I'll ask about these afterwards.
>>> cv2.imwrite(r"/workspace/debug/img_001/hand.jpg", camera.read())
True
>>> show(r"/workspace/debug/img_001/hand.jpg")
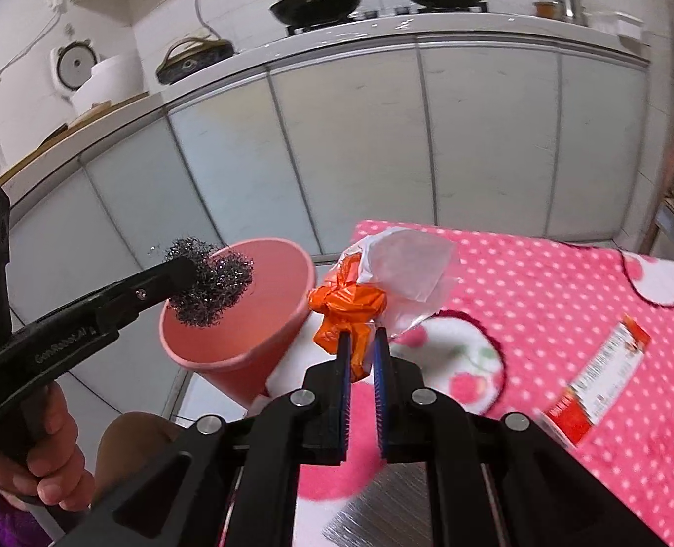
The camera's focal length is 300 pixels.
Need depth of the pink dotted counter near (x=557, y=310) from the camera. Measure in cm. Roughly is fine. Roughly 24 cm.
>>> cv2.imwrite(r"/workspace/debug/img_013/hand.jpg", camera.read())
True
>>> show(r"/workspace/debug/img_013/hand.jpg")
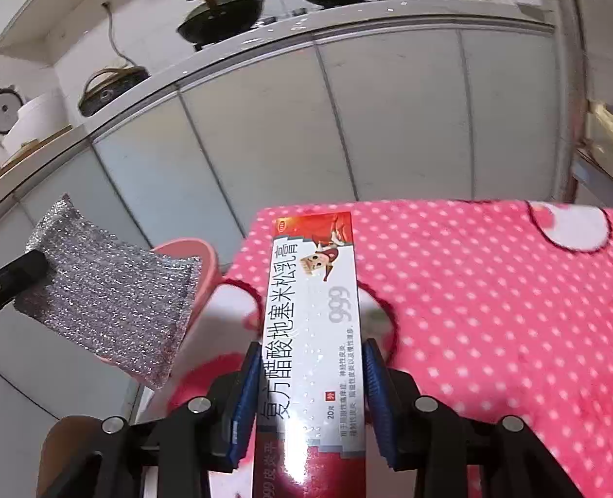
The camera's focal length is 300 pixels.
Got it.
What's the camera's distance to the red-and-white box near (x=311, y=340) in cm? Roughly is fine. 11 cm or so.
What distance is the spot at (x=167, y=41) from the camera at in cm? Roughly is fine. Close to 102 cm.
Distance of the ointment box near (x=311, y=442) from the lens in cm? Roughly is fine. About 8 cm from the camera.
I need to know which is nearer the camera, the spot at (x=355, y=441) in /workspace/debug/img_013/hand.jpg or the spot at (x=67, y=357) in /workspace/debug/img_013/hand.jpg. That's the spot at (x=355, y=441) in /workspace/debug/img_013/hand.jpg.
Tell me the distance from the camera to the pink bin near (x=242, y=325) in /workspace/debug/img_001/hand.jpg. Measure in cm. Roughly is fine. Its depth is about 50 cm.
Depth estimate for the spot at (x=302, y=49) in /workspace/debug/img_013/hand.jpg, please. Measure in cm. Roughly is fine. The spot at (x=302, y=49) in /workspace/debug/img_013/hand.jpg sits about 65 cm away.
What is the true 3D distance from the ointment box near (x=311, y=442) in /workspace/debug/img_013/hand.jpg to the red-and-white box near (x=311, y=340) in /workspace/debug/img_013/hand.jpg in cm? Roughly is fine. Just about 4 cm.
